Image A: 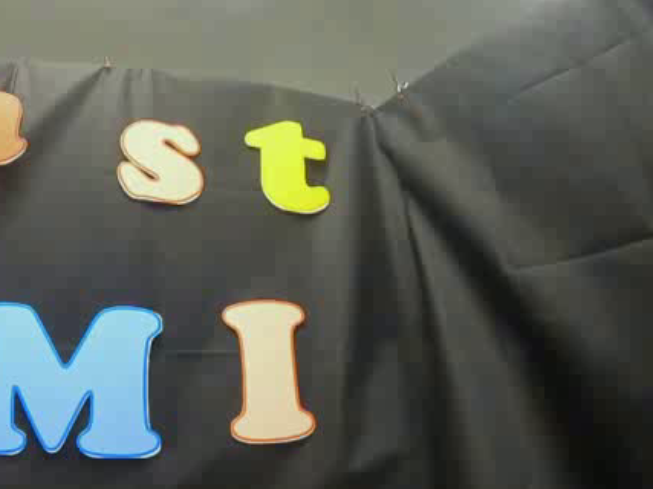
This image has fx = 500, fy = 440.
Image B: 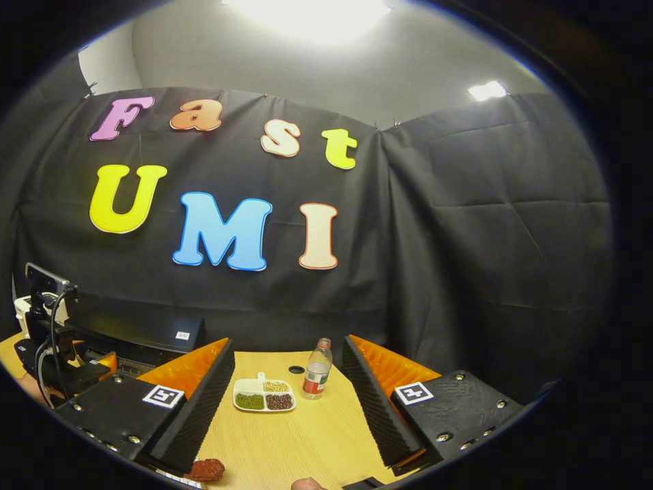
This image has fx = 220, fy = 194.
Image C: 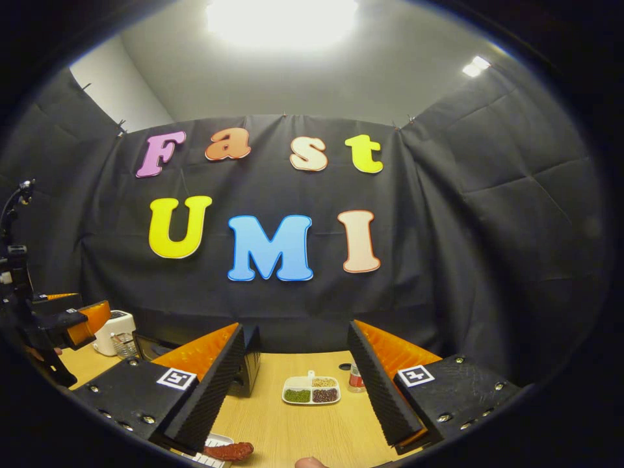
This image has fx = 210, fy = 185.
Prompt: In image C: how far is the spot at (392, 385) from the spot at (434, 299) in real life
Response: 93.4 cm

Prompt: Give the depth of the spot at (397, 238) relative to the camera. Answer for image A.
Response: 110.2 cm

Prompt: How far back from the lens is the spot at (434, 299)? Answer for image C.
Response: 78.8 cm

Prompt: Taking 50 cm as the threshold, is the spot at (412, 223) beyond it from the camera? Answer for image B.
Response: yes

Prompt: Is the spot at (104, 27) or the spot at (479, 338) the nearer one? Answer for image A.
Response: the spot at (479, 338)

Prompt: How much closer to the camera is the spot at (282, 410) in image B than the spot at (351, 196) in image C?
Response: 52.2 cm

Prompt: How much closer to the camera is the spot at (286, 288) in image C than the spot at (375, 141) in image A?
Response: 51.3 cm

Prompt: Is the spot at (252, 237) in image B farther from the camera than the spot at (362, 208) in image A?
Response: no

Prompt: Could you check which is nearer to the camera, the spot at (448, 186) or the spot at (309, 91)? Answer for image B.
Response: the spot at (448, 186)

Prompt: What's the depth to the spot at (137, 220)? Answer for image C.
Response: 72.9 cm

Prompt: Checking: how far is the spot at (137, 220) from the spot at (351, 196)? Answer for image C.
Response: 101.3 cm

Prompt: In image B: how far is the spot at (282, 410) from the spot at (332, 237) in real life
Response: 70.5 cm

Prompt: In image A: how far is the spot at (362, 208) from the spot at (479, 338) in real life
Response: 41.4 cm

